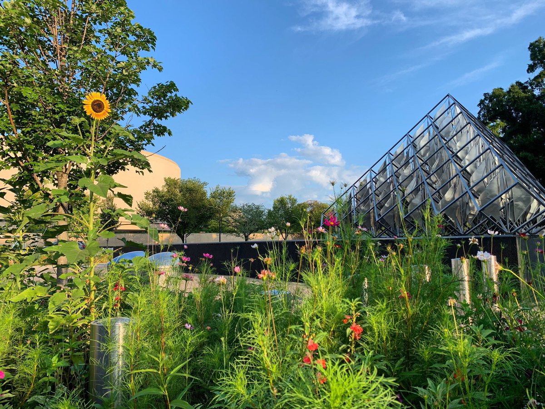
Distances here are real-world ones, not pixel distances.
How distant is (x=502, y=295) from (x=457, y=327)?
5.42 ft

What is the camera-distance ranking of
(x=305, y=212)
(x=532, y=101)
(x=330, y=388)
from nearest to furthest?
(x=330, y=388) < (x=305, y=212) < (x=532, y=101)

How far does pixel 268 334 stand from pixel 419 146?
22695 millimetres

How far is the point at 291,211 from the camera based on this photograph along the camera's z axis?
50188mm

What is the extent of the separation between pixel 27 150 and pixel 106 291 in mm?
4758

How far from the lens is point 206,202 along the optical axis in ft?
138

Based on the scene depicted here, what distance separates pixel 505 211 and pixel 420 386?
15.8 meters

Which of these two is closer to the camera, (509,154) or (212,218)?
(509,154)

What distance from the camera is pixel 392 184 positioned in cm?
2117

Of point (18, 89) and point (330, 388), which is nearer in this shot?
point (330, 388)

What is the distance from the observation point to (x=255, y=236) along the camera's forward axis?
180 ft

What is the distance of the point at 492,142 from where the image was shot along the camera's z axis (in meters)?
17.5

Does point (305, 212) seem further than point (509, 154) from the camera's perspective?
No

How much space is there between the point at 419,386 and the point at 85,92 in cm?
783

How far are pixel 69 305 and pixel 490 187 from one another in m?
16.7

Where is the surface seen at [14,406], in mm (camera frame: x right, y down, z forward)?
(-1712, 1338, 2152)

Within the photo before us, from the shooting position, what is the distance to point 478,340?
187 cm

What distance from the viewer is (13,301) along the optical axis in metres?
2.67

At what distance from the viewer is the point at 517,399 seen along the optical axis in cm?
173

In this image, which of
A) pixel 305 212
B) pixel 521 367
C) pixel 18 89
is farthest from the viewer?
pixel 18 89

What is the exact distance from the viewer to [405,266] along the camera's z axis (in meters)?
2.67

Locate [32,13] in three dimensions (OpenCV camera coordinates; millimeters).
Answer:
(-4978, -3959, 6746)

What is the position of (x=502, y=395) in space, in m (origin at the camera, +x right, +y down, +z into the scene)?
(1.20, 0.99, 1.69)
